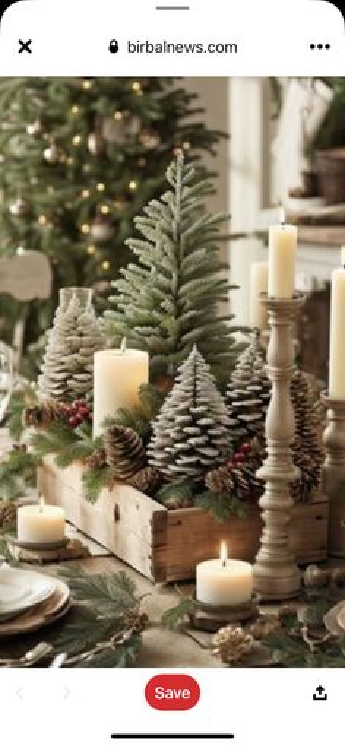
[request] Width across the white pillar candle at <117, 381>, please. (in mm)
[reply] 65 mm.
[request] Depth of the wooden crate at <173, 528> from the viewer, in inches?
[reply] 107.7 in.
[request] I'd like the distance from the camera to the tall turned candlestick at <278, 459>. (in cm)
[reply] 270.4 cm.
